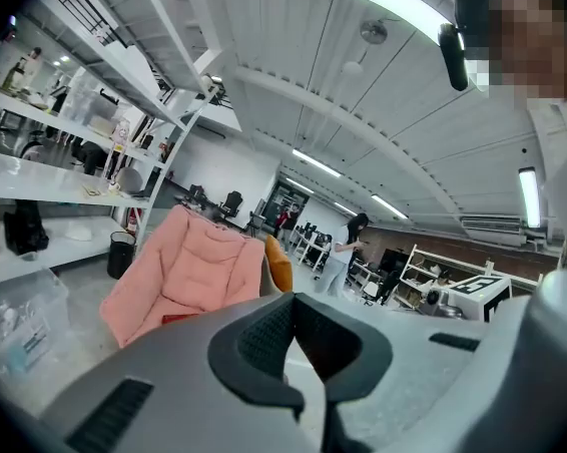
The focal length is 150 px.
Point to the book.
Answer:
[175,318]

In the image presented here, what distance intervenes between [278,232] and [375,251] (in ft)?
11.276

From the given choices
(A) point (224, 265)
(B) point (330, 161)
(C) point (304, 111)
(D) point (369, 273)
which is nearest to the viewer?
(A) point (224, 265)

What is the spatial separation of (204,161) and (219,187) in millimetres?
1051

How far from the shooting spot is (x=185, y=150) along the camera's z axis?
4.408m

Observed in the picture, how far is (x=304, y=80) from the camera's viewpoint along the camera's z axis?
5.187ft

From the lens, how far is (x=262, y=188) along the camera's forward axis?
4776 mm

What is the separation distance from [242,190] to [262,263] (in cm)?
417.8

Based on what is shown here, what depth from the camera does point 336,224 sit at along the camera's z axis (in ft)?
16.315

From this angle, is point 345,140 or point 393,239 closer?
point 345,140

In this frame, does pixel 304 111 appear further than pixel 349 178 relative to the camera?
No

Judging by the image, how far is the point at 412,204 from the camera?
3.235 m

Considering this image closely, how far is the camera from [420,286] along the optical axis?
2598mm

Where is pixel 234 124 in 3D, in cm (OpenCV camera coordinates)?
(-138.7, -280.4, 365.1)

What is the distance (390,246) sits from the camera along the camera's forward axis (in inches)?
170.57

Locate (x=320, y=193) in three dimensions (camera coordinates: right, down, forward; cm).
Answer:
(121.2, -108.9, 487.4)

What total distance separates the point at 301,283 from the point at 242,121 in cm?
405.8

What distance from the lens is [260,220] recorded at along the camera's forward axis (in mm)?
4907

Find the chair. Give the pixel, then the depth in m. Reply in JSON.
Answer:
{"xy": [191, 267], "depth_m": 0.808}
